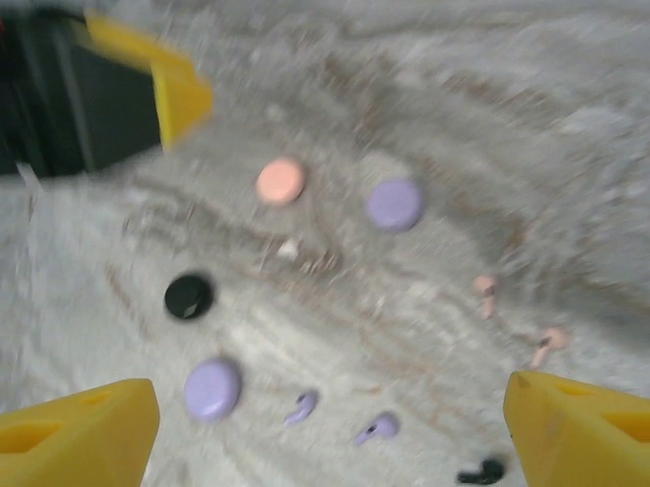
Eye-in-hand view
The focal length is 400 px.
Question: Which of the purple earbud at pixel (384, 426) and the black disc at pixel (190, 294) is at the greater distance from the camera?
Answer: The black disc

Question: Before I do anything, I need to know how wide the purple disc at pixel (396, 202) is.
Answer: 4.9 cm

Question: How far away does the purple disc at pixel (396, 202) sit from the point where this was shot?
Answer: 34.5 cm

